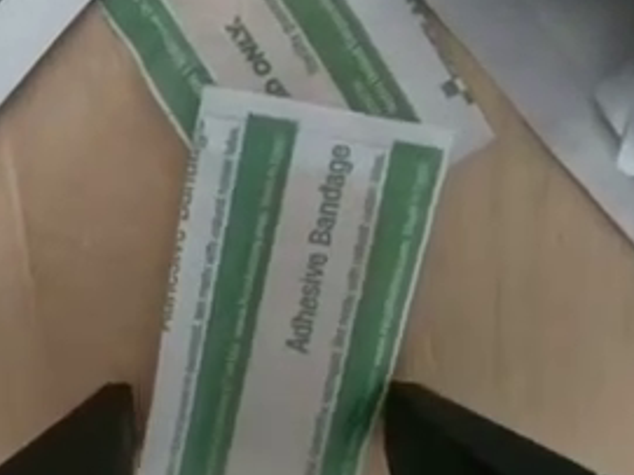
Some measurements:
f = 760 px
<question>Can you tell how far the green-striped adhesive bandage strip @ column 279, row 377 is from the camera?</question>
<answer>around 9.6 centimetres</answer>
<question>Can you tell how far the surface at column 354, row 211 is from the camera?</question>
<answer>around 9.3 centimetres</answer>
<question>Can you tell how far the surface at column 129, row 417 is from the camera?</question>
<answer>around 9.3 centimetres</answer>
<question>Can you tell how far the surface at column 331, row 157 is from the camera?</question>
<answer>around 9.0 centimetres</answer>
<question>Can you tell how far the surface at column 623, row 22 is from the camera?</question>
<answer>around 9.3 centimetres</answer>
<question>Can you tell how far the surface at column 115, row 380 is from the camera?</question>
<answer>around 9.4 centimetres</answer>
